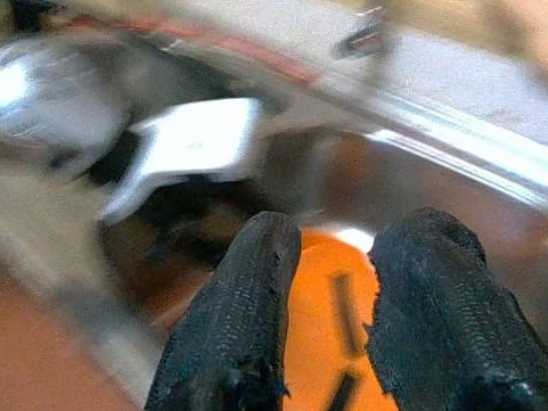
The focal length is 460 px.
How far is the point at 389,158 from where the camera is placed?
1.757 feet

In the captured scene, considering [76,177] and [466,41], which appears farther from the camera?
[466,41]

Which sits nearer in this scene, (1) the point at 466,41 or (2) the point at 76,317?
(2) the point at 76,317

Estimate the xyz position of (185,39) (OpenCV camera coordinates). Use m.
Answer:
(-0.143, -0.268, 0.734)

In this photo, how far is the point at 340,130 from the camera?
54.4 centimetres

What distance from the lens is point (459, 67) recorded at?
0.548 m

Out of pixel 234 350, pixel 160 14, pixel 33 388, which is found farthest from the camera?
pixel 160 14

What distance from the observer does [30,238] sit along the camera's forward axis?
314 mm

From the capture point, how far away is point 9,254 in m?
0.306

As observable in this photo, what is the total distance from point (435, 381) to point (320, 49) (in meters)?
0.665

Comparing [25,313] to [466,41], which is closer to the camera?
[25,313]

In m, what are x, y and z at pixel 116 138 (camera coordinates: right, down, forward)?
(-0.085, -0.037, 0.252)

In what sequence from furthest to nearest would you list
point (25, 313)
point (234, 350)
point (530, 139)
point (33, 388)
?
1. point (530, 139)
2. point (25, 313)
3. point (33, 388)
4. point (234, 350)

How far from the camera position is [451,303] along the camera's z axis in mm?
67

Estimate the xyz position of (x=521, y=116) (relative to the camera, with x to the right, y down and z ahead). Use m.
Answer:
(0.292, -0.105, 0.518)

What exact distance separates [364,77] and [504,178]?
0.248 meters

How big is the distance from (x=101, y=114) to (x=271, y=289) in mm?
206

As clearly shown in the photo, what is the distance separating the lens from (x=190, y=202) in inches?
10.74

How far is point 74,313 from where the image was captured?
0.266 metres

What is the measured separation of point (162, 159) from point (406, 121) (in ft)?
1.325

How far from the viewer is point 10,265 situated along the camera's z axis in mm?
300

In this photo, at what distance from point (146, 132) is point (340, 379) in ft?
0.861

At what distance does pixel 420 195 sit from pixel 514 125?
14.4 cm
